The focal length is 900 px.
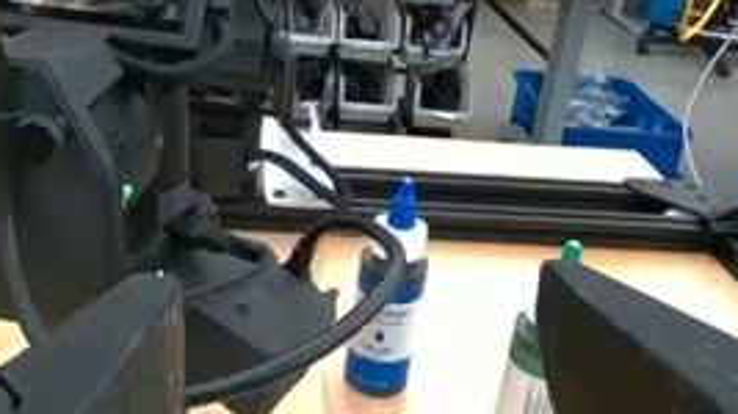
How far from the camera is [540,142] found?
8.564 feet

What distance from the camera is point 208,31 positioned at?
271 millimetres

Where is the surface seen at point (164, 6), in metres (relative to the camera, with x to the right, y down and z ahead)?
(-0.063, -0.061, 0.264)

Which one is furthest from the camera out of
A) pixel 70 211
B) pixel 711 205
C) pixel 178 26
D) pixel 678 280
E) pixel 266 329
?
pixel 711 205

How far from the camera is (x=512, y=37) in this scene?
12.266 ft

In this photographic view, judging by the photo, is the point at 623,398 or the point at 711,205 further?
the point at 711,205

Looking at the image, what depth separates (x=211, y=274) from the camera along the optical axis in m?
0.313

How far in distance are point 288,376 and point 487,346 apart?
252mm

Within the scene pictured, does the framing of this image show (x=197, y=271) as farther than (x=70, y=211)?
Yes

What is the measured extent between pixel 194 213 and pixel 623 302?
0.255 metres

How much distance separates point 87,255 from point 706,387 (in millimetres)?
185

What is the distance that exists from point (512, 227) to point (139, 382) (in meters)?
0.573

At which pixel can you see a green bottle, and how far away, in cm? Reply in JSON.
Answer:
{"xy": [521, 398], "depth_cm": 42.0}

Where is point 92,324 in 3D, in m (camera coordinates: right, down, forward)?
(-0.026, 0.011, 0.083)

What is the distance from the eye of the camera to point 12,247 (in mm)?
227

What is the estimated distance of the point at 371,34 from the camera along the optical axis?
218.5 cm

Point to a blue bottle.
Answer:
(388, 307)

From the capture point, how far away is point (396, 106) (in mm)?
2290

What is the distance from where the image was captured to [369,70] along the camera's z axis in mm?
2268
